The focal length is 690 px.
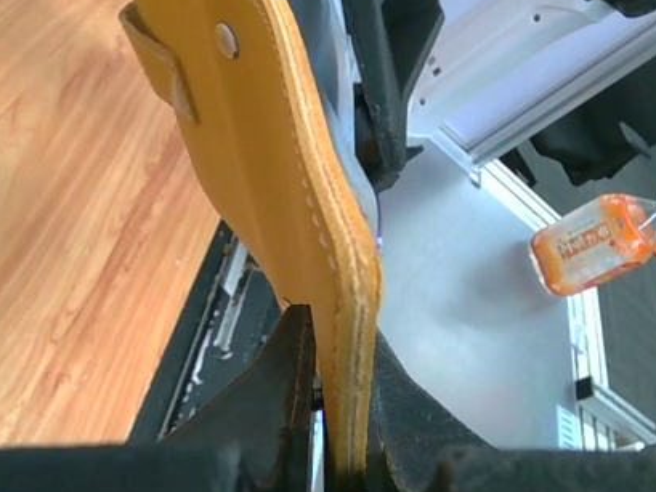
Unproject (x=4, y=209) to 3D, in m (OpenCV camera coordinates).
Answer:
(-0.226, -0.026, 0.487)

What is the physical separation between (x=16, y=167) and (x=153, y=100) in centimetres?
15.9

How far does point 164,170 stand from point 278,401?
531mm

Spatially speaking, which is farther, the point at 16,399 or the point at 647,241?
the point at 647,241

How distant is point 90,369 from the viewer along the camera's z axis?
0.48m

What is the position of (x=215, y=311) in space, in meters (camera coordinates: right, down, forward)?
(-0.092, 0.054, 0.572)

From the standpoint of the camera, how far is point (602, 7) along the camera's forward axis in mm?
477

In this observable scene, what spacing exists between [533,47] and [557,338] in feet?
1.68

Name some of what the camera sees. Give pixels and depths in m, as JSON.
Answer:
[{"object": "card holder", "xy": [260, 119], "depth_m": 0.117}]

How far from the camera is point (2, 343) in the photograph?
17.57 inches

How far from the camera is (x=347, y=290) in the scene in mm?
95

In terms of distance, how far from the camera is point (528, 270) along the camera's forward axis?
966 millimetres

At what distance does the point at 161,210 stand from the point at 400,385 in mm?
503

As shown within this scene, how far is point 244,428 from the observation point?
0.276ft

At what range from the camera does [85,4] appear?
629 millimetres

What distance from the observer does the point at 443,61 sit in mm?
565

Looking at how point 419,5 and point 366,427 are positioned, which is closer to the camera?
point 366,427

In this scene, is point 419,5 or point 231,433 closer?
point 231,433
